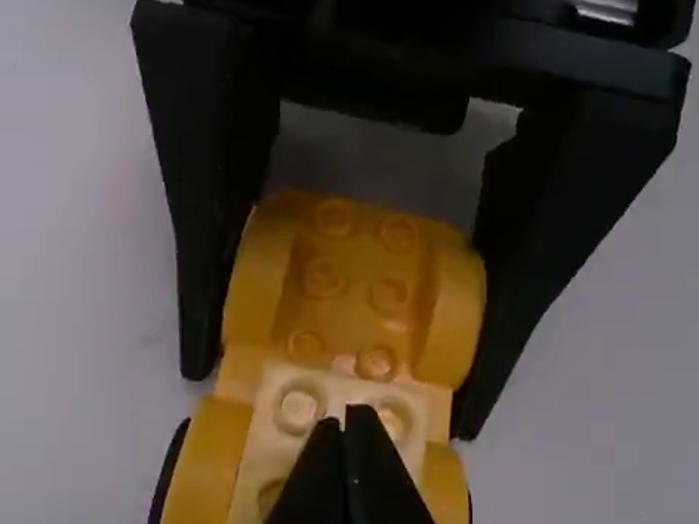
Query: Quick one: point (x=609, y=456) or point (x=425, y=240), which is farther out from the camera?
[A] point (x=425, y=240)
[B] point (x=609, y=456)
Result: [B] point (x=609, y=456)
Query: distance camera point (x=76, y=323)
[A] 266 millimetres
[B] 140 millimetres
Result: [B] 140 millimetres
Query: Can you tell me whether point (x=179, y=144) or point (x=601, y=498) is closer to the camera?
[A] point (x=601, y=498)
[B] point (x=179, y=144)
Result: [B] point (x=179, y=144)
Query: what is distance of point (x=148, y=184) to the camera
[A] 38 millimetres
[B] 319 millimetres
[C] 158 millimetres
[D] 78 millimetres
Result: [C] 158 millimetres
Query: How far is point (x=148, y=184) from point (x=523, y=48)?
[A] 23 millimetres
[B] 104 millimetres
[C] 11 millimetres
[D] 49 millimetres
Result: [B] 104 millimetres
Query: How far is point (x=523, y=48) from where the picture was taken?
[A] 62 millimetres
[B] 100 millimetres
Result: [B] 100 millimetres
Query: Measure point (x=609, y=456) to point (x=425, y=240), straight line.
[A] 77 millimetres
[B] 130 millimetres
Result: [A] 77 millimetres
